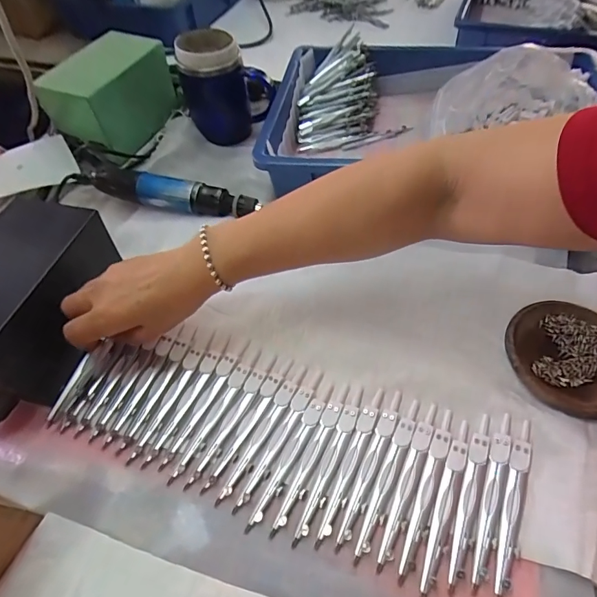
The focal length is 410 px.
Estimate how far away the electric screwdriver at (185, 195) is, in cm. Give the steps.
Edges: (88, 177), (257, 210)
True span parallel to the image plane ~ 21.3 cm
Apparent span = sqrt((257 - 88)**2 + (210 - 177)**2) = 172 px
Depth = focal length * true span / apparent span = 410 * 21.3 / 172 = 50.8 cm
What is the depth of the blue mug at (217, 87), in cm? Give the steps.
Edges: (174, 42), (251, 131)
True span parallel to the image plane ~ 16.5 cm
Apparent span = sqrt((251 - 174)**2 + (131 - 42)**2) = 118 px
Depth = focal length * true span / apparent span = 410 * 16.5 / 118 = 57.3 cm
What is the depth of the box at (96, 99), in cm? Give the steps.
Edges: (35, 92), (175, 92)
True span parallel to the image plane ~ 20.2 cm
Apparent span = 175 - 35 = 140 px
Depth = focal length * true span / apparent span = 410 * 20.2 / 140 = 59.2 cm
